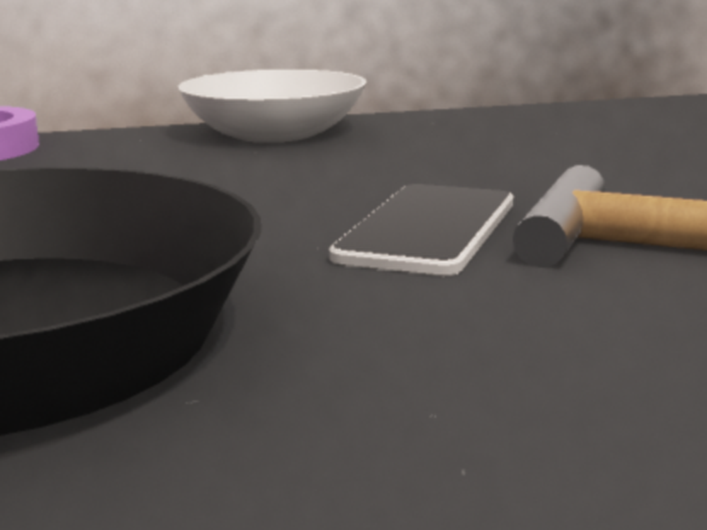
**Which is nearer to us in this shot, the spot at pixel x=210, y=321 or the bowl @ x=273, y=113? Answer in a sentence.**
Measured from the camera, the closer of the spot at pixel x=210, y=321 and the bowl @ x=273, y=113 is the spot at pixel x=210, y=321.

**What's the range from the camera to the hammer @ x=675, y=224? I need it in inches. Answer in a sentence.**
From the lens, the hammer @ x=675, y=224 is about 21 inches away.

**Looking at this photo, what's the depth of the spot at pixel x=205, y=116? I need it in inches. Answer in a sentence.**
The spot at pixel x=205, y=116 is at a depth of 31 inches.

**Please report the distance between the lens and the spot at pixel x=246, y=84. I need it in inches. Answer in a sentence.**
The range from the camera to the spot at pixel x=246, y=84 is 35 inches.

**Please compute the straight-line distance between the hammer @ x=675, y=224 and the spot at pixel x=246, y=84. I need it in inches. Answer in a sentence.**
The Euclidean distance from the hammer @ x=675, y=224 to the spot at pixel x=246, y=84 measures 18 inches.

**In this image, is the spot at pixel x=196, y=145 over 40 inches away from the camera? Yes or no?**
no

